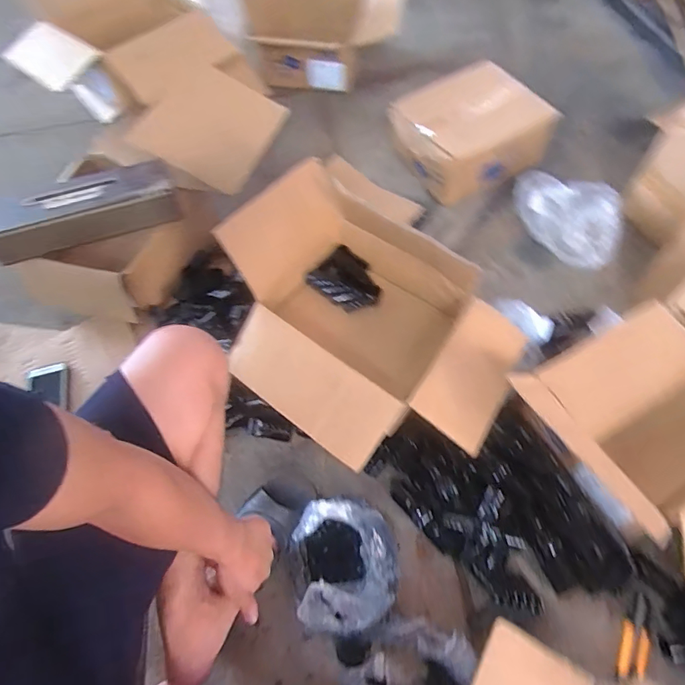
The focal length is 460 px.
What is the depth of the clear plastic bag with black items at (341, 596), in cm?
71.1
